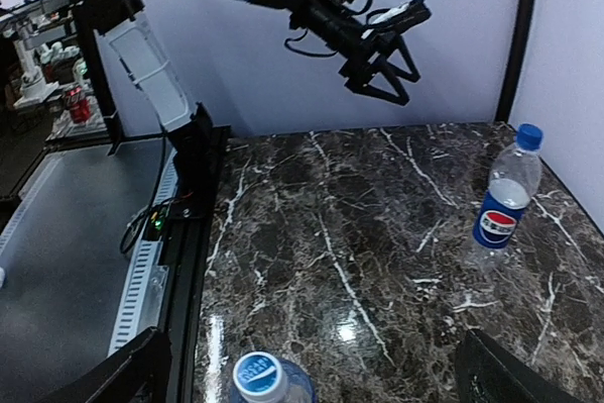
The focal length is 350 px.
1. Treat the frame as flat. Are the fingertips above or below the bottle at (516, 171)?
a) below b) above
a) below
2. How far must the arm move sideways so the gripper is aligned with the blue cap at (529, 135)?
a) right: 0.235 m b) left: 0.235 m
a) right: 0.235 m
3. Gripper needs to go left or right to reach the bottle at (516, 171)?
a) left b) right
b) right
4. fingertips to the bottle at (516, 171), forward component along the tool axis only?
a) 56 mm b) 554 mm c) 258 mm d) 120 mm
c) 258 mm
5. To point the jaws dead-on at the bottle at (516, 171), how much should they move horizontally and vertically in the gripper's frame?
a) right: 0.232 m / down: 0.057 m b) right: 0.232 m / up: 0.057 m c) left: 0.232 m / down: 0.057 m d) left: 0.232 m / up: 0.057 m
a) right: 0.232 m / down: 0.057 m
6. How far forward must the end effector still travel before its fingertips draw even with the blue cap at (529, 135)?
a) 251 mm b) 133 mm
a) 251 mm
